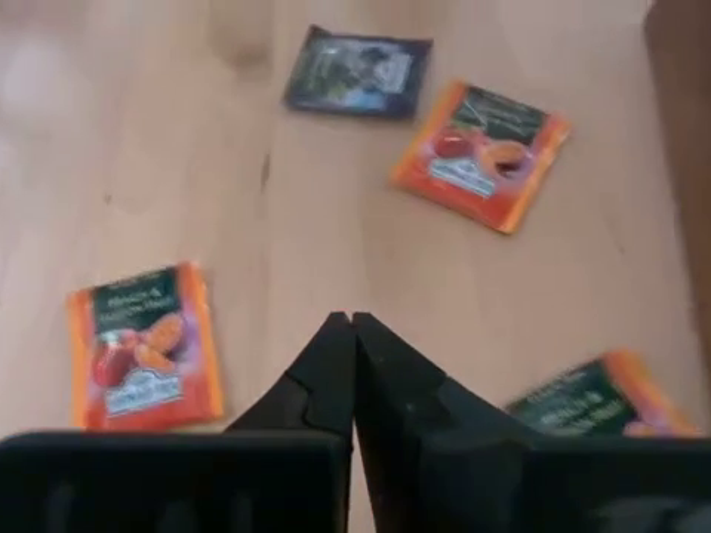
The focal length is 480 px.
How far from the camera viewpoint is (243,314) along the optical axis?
8.61 inches

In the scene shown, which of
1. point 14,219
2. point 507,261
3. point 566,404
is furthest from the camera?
point 14,219

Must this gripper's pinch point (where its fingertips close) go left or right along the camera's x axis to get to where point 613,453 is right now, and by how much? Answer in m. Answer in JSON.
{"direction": "right", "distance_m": 0.020}

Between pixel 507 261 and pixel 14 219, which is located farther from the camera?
pixel 14 219

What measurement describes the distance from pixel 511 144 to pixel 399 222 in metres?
0.071

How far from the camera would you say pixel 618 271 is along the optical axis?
8.74 inches

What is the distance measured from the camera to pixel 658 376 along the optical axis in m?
0.201

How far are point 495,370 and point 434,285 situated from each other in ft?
0.146

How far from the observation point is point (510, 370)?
0.204 metres

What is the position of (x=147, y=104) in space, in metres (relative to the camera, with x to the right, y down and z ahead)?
(-0.129, -0.100, 0.285)

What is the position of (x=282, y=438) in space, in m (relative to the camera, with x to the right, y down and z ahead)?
(-0.006, 0.013, 0.036)

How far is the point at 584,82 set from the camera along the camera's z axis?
10.79 inches

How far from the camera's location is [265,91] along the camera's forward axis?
28.4cm

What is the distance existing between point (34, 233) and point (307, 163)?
15.3 centimetres

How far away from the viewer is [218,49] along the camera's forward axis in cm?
30.4

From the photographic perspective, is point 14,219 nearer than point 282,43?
Yes

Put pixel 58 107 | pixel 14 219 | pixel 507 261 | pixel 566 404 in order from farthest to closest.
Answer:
pixel 58 107 > pixel 14 219 > pixel 507 261 > pixel 566 404

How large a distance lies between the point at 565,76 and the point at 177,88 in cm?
22.7

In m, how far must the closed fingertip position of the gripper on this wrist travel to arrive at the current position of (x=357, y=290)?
0.113

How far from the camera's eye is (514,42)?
0.292 metres

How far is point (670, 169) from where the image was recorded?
0.797 feet

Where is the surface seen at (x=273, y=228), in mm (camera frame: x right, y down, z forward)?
(-42, -19, 240)

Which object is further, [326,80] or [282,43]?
[282,43]

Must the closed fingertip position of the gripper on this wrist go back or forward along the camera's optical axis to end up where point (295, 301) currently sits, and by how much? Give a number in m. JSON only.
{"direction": "forward", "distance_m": 0.111}

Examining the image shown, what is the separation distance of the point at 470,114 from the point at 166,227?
0.560 feet

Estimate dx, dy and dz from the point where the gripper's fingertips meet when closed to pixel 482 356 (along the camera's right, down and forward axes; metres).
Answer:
(0.053, 0.019, 0.097)

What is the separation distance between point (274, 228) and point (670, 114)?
0.201 m
